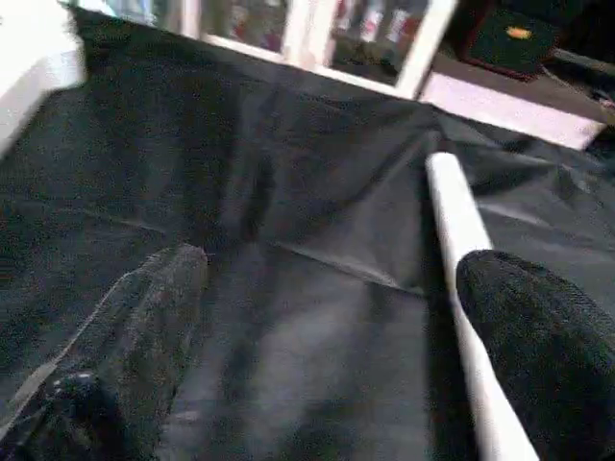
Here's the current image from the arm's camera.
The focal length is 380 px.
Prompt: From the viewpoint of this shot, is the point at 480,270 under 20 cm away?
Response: yes

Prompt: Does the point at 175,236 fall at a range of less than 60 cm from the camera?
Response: yes

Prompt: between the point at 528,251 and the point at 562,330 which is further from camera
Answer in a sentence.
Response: I'd go with the point at 528,251.

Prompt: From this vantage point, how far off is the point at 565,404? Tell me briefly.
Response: Around 6.2 cm.

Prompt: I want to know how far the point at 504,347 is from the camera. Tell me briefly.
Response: 7.7 cm or so.

